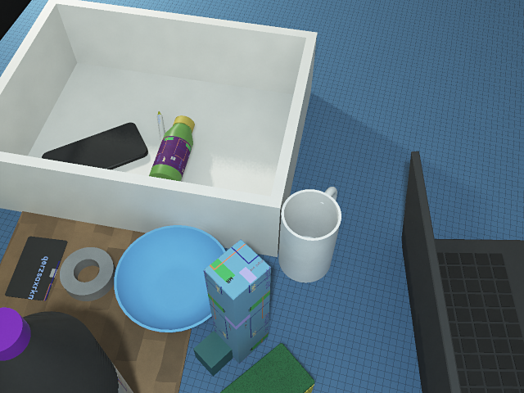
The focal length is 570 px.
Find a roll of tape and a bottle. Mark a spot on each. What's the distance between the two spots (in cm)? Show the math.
Roll of tape: at (82, 262), depth ≈ 71.6 cm
Bottle: at (174, 150), depth ≈ 77.7 cm
Difference across the image ≈ 18.2 cm
Depth difference = 77.7 − 71.6 = 6.1 cm
Straight-line distance = √(difference across the image² + depth difference²) = √(18.2² + 6.1²) = 19.2 cm
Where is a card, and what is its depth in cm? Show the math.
Pixel: (36, 268)
Edges: (25, 298), (47, 238)
Apparent span = √((47 − 25)² + (298 − 238)²) = 64 px
Physical span ≈ 8.4 cm
Depth = focal length × physical span / apparent span = 570 × 8.4 / 64 = 74.8 cm
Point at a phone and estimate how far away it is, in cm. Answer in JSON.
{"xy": [103, 149], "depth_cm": 82.4}
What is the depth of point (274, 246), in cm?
71.9
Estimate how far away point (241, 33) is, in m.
0.815
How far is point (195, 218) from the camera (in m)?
0.698
